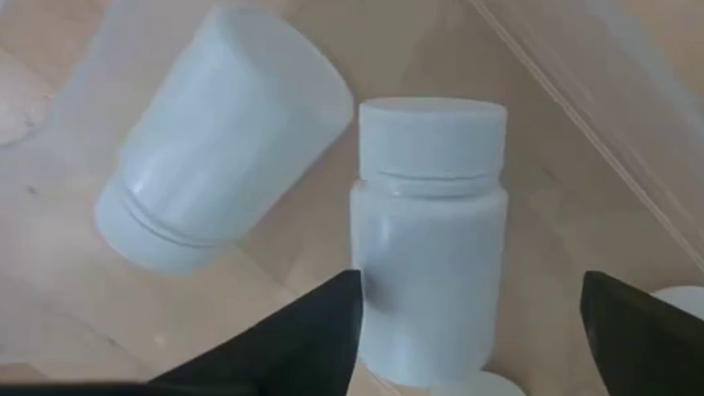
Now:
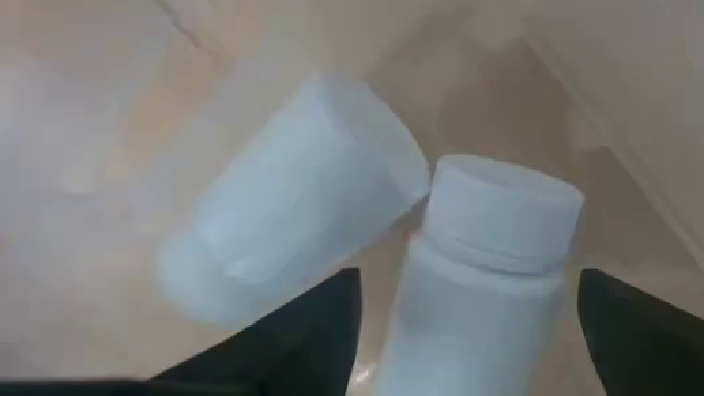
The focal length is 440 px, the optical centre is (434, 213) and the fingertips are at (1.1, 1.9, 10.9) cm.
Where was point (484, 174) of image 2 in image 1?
[407, 108]
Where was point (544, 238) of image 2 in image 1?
[475, 155]
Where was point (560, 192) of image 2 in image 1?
[481, 110]
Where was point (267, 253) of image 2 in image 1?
[202, 193]
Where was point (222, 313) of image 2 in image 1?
[167, 260]
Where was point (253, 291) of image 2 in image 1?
[195, 234]
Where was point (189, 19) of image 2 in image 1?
out of view
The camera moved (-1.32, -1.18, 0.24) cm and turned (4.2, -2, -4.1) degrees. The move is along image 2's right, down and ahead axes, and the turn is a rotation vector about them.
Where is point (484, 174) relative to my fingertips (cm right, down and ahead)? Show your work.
In image 1: (407, 108)
Lens distortion: small
With the camera's turn undone = (407, 108) rotated by (-4.2, 2, 4.1) degrees = (429, 141)
Shift in x = 429 - 484 = -55 px
Pixels from centre = 429 - 434 = -5 px
Depth = (focal length * move right - pixels from centre * move ahead) / shift = (440 * (-1.32) - (-5) * 0.24) / (-55) = (-580.8 - (-1.2)) / (-55) = -579.6 / (-55) = 10.5 cm
Right of the camera = (x - centre x) * depth / focal length = (484 - 434) * 10.5 / 440 = 1.2 cm
Down from the camera = (y - centre y) * depth / focal length = (174 - 213) * 10.5 / 440 = -0.9 cm
From the fingertips = (right, down, depth) - fingertips = (1.2, -0.9, 10.5) - (1.1, 1.9, 10.9) = (0.1, -2.8, -0.4) cm
Between the fingers? no
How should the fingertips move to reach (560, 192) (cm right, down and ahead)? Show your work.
In image 1: (481, 110)
Lens distortion: small
With the camera's turn undone = (481, 110) rotated by (-4.2, 2, 4.1) degrees = (502, 147)
Shift in x = 502 - 560 = -58 px
Pixels from centre = 502 - 434 = 68 px
Depth = (focal length * move right - pixels from centre * move ahead) / shift = (440 * (-1.32) - 68 * 0.24) / (-58) = (-580.8 - 16.32) / (-58) = -597.12 / (-58) = 10.3 cm
Right of the camera = (x - centre x) * depth / focal length = (560 - 434) * 10.3 / 440 = 2.9 cm
Down from the camera = (y - centre y) * depth / focal length = (192 - 213) * 10.3 / 440 = -0.5 cm
From the fingertips = (right, down, depth) - fingertips = (2.9, -0.5, 10.3) - (1.1, 1.9, 10.9) = (1.8, -2.4, -0.6) cm
Between the fingers? no
